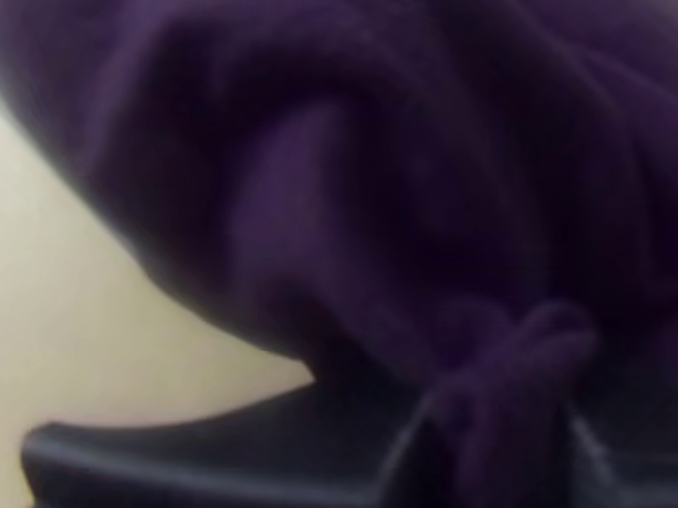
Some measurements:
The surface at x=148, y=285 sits 17.6 centimeters from the camera.
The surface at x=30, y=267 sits 17.1 centimeters from the camera.
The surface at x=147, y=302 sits 17.4 centimeters from the camera.
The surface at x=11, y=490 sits 15.8 centimeters from the camera.
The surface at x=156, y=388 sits 17.0 centimeters from the camera.
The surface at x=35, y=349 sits 16.7 centimeters from the camera.
